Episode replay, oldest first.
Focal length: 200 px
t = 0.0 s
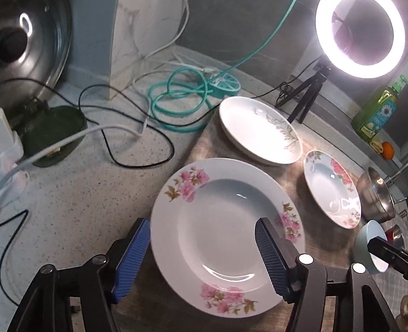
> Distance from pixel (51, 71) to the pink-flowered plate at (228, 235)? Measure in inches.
18.0 in.
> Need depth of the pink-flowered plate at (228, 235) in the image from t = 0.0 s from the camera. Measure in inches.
9.3 in.
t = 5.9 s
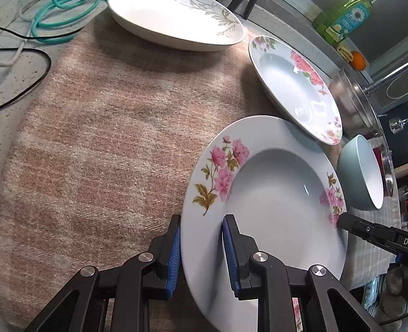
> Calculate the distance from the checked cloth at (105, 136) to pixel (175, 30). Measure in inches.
6.5 in.
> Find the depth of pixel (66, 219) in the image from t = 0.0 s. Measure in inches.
8.0 in.
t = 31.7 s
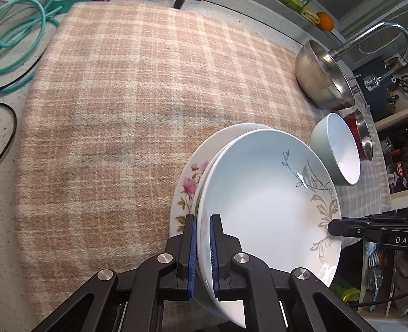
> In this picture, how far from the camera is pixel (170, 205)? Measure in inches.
6.6 in.
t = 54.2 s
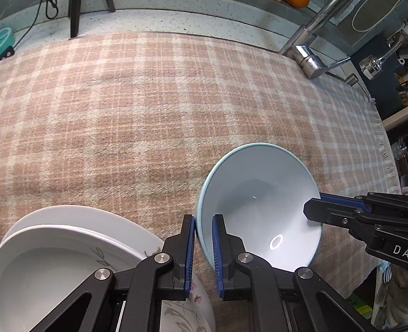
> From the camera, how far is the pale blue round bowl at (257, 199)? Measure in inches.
6.4 in.
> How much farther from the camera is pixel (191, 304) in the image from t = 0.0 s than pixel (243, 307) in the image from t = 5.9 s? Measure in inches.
1.7 in.
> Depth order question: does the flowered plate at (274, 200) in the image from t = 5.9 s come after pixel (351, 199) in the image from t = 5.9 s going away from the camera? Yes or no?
No.
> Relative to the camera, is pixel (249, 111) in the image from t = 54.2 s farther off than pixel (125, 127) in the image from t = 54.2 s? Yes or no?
Yes.
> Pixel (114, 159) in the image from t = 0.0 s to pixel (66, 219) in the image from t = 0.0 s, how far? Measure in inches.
4.7 in.
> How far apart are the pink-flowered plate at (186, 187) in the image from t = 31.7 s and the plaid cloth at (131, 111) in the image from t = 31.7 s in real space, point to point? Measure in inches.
3.6 in.
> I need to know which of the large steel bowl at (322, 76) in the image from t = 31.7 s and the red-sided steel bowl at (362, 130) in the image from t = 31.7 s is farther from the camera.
The red-sided steel bowl.
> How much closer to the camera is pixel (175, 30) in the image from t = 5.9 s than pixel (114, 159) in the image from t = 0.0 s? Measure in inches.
3.2 in.
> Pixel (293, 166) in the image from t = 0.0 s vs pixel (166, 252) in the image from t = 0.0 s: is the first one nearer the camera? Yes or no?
No.
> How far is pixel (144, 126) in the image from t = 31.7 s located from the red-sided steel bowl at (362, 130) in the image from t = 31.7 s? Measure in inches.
17.4 in.
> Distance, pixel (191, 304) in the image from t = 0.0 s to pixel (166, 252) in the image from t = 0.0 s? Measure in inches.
2.3 in.
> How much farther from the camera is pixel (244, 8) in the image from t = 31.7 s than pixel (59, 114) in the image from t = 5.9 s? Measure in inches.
9.9 in.
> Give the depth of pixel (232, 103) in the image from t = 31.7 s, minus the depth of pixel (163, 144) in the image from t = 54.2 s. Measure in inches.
1.8 in.
